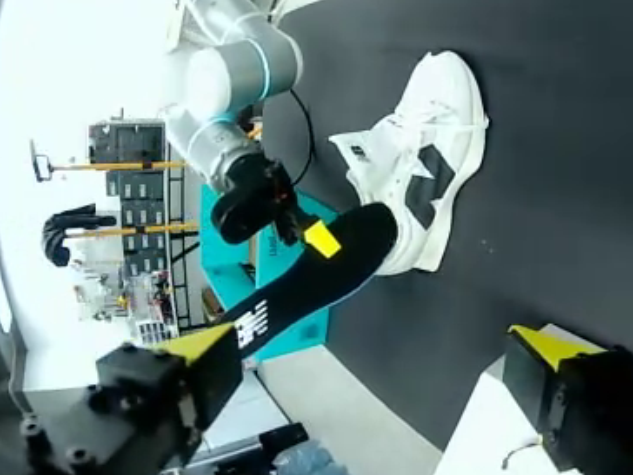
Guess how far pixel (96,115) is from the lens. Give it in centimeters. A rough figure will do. 259 centimeters
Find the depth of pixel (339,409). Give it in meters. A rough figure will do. 2.28 meters
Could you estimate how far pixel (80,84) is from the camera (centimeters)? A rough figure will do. 243 centimeters
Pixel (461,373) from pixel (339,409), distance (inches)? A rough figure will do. 81 inches
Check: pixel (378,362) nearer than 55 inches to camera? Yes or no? Yes
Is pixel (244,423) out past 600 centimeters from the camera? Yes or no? No
